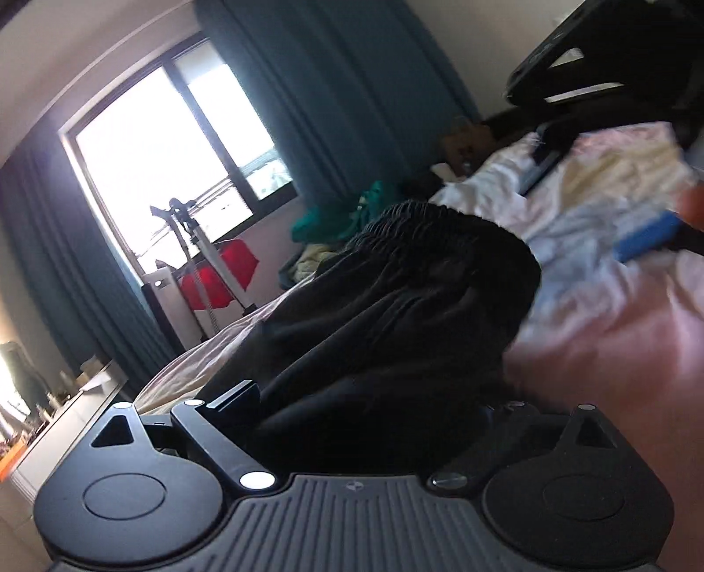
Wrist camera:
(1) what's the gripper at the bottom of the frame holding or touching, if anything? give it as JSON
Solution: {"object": "black garment", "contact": "appears to be holding or touching it"}
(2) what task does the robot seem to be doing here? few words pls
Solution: handling clothing on a bed, maybe folding it
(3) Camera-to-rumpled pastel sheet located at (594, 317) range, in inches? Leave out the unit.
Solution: 8.1
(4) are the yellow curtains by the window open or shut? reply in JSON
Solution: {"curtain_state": "open", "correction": "the curtains are blue, not yellow"}
